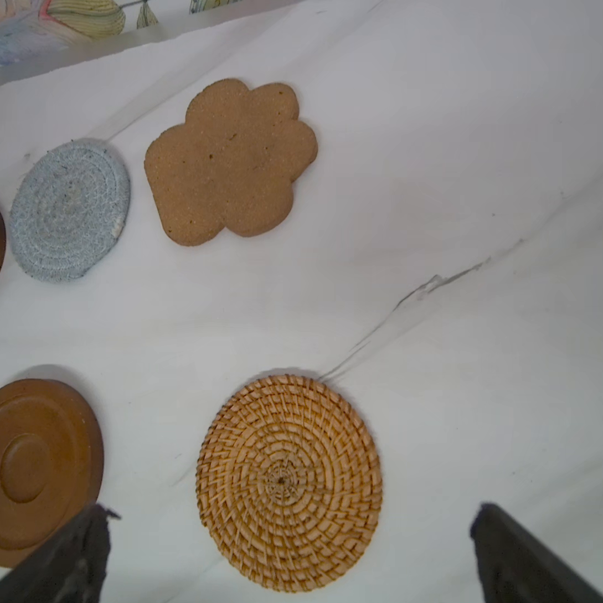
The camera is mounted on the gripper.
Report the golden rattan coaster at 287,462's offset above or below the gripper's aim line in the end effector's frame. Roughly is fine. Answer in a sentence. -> In gripper coordinates, the vertical correction needed to align with the golden rattan coaster at 287,462 is 8 centimetres down.
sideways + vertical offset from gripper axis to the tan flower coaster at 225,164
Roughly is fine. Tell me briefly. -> About 5 centimetres to the left and 6 centimetres up.
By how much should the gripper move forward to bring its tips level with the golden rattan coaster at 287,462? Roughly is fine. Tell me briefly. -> Around 9 centimetres to go.
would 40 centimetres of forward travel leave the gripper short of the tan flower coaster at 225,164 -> Nope.
